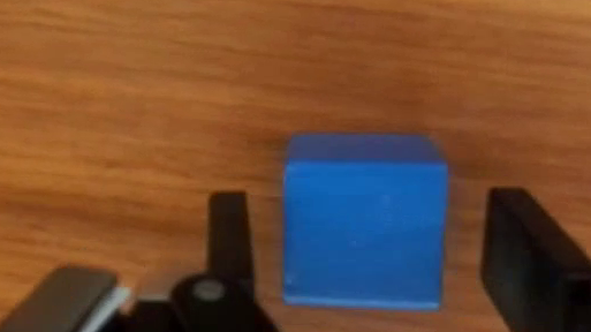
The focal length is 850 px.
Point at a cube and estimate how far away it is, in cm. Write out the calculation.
Pixel: (366, 235)
Edges: (284, 217), (446, 224)
Size in the image = √((446 - 284)² + (224 - 217)²) = 162 px
True size ≈ 3.1 cm
Depth = focal length · true size / size in the image = 850 · 3.1 / 162 = 16.3 cm
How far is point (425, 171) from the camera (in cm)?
16.2
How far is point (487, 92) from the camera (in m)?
0.19
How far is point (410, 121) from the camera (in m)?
0.19
